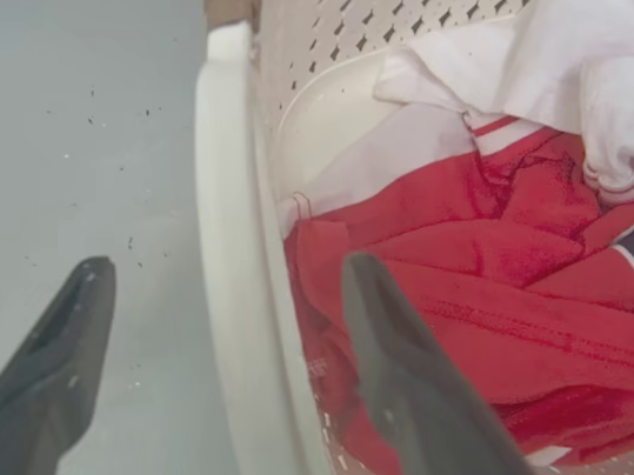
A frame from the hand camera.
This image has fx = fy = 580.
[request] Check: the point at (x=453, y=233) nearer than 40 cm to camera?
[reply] Yes.
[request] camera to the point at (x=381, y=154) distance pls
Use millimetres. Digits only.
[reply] 283
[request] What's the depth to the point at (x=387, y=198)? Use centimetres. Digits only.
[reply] 28.0
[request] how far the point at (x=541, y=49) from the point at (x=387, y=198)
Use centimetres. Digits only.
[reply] 9.2
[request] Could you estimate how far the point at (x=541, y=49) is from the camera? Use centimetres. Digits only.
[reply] 26.6
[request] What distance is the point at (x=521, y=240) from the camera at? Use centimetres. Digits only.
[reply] 26.3
